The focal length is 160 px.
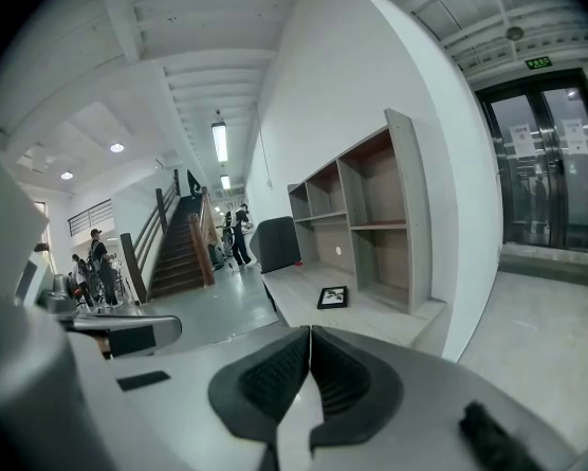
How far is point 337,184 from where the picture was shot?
31.99 inches

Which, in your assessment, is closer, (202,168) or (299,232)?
(299,232)

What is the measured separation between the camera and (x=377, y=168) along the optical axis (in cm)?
55.4

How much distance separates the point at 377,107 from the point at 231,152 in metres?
3.601

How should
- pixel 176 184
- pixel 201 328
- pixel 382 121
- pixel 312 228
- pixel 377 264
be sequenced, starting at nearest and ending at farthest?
pixel 382 121, pixel 377 264, pixel 312 228, pixel 201 328, pixel 176 184

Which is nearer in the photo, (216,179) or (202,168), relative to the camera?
(202,168)

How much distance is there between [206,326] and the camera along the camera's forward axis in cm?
137.9

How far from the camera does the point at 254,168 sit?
2.972 meters

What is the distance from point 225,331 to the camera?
48.83 inches

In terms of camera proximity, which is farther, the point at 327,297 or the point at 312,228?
the point at 312,228

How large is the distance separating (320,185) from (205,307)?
1.980 m

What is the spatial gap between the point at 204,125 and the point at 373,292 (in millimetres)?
3170

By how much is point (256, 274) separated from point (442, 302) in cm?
273.3

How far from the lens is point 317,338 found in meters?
0.090

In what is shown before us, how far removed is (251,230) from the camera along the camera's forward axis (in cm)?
383.7

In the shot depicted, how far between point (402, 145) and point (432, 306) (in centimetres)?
50.1

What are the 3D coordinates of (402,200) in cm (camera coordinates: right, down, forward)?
(37.6, -12.9, 48.2)

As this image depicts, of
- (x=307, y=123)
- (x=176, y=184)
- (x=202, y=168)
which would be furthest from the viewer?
(x=176, y=184)

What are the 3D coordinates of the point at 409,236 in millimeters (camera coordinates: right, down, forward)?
(307, -2, 362)

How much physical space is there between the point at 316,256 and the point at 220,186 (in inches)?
149.19

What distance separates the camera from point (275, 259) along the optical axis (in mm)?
1285

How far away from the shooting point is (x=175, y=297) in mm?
2368

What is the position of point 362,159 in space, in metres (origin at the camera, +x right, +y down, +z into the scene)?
(0.272, -0.317, 0.590)
